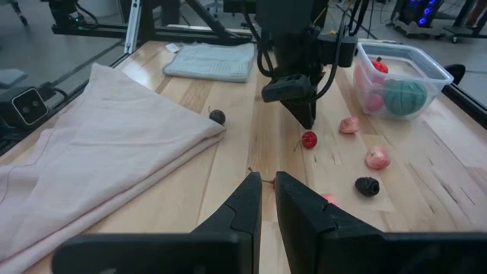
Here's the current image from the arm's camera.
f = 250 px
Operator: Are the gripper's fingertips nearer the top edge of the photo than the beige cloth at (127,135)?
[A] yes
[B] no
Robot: B
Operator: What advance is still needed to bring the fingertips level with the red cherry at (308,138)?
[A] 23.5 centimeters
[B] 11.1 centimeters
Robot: A
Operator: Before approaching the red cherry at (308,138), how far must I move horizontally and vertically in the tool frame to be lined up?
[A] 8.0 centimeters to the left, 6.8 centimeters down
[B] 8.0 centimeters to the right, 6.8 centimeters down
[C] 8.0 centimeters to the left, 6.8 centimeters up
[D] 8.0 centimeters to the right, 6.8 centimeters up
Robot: B
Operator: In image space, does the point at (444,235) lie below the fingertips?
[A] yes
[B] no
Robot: A
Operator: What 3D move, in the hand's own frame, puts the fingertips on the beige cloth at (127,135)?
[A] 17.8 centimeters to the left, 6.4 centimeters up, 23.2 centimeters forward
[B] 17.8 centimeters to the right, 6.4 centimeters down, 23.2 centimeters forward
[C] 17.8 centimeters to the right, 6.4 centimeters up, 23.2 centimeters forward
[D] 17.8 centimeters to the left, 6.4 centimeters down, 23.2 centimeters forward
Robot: D
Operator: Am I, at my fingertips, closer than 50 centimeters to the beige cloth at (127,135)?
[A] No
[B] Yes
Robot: B
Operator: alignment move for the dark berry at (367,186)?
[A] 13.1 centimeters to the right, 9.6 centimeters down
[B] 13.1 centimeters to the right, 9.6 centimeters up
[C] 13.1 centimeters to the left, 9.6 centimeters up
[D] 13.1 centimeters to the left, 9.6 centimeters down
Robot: A
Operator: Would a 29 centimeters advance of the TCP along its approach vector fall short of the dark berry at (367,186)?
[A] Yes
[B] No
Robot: B
